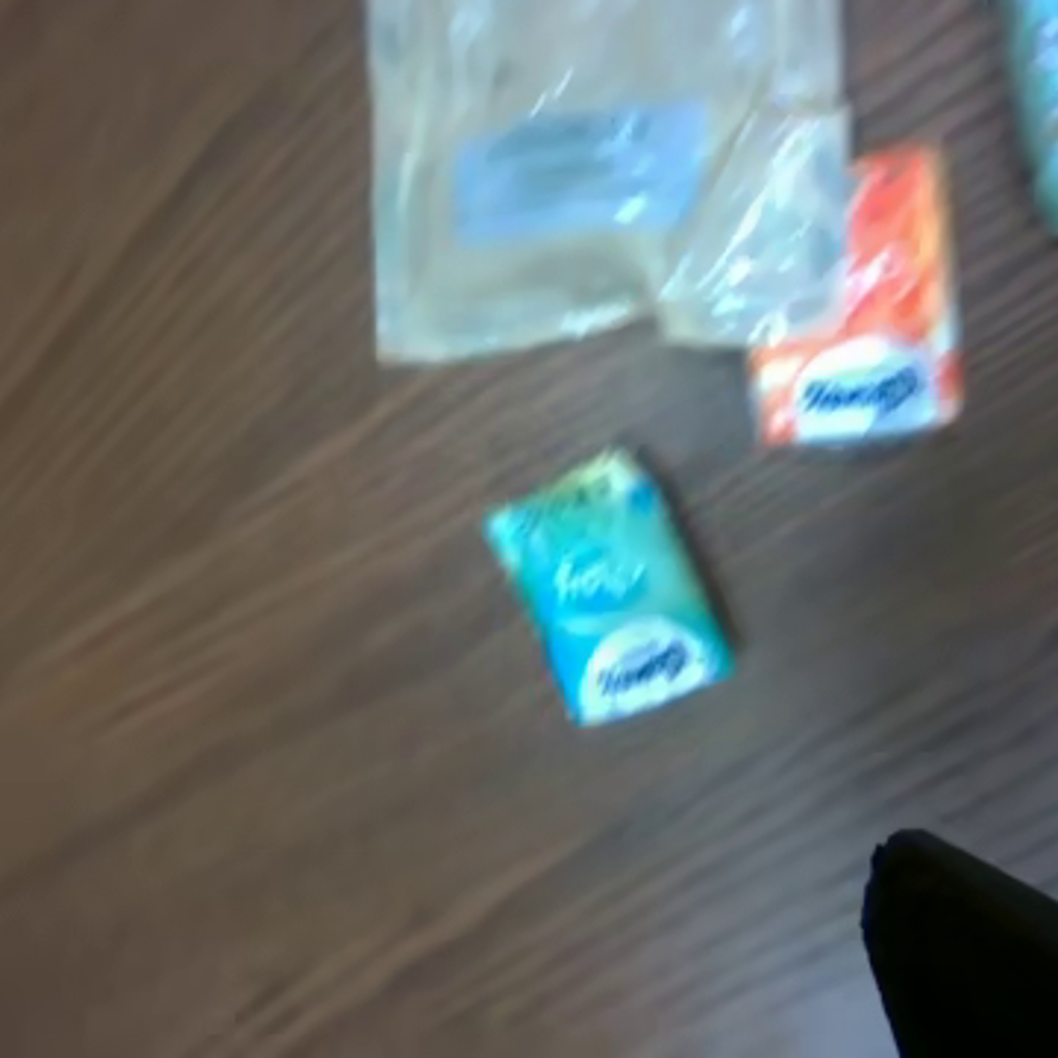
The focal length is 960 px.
is the teal tissue pack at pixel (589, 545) less than 2.3 cm across

nope

Which way in the image, up or down, should the robot move the plastic bag at pixel (609, 192) to put it at the teal tissue pack?

down

